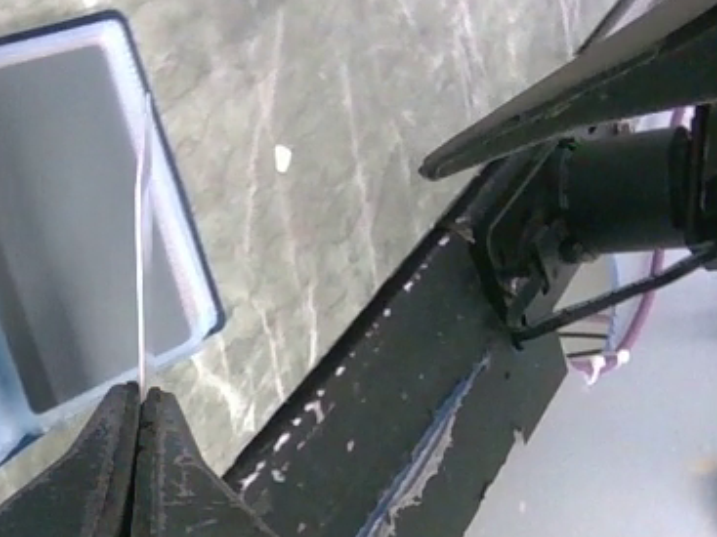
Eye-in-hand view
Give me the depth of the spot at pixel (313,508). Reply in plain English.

The distance from the camera to the spot at pixel (313,508) is 31.5 cm.

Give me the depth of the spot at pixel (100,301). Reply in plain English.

The distance from the camera to the spot at pixel (100,301) is 21.6 cm.

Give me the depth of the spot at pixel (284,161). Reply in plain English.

The distance from the camera to the spot at pixel (284,161) is 31.6 cm.

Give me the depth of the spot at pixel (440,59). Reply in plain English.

The distance from the camera to the spot at pixel (440,59) is 41.5 cm.

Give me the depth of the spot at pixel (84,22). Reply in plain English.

The distance from the camera to the spot at pixel (84,22) is 23.4 cm.

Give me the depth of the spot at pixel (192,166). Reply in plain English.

The distance from the camera to the spot at pixel (192,166) is 27.6 cm.

